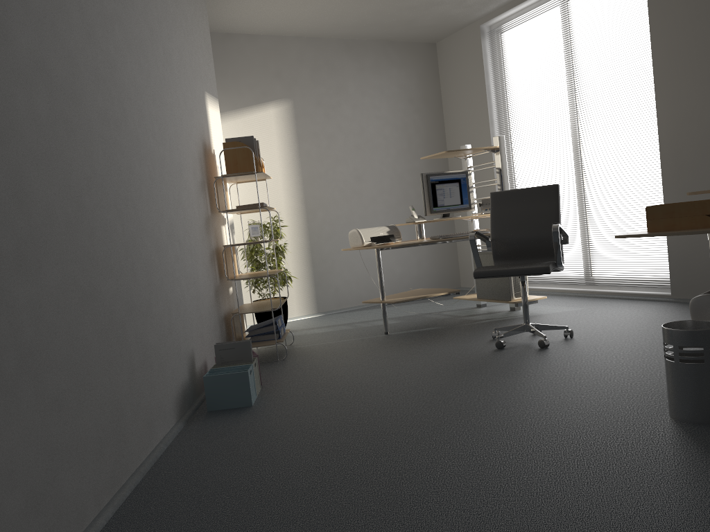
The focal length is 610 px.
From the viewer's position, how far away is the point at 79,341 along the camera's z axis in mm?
2104

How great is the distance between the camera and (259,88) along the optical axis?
20.8 feet

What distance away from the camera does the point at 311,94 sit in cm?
662

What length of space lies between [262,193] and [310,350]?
222 cm

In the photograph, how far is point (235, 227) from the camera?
623 centimetres

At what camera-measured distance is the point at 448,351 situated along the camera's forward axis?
415 cm

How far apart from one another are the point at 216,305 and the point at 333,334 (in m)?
1.31

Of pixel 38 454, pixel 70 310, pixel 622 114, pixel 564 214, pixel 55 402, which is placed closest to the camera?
pixel 38 454

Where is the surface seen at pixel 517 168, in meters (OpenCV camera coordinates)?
(1.77, -1.06, 6.71)

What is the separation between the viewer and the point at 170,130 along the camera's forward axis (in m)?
3.63

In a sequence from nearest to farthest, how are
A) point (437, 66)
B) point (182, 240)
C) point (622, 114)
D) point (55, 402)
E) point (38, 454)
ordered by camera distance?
1. point (38, 454)
2. point (55, 402)
3. point (182, 240)
4. point (622, 114)
5. point (437, 66)

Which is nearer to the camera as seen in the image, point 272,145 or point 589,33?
point 589,33

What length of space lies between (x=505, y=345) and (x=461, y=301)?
8.01 feet

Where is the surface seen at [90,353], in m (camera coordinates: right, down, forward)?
(-0.94, 0.31, 2.18)

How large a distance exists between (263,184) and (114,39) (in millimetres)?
3550

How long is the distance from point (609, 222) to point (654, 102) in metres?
1.13

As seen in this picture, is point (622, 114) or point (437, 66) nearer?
point (622, 114)

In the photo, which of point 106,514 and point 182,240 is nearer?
point 106,514

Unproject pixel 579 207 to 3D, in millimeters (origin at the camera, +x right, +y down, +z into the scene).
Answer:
(2195, -572, 5999)

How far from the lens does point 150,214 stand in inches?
120

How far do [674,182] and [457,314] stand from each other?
6.88 ft

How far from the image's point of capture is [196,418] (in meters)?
3.24

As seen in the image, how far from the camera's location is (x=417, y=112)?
285 inches
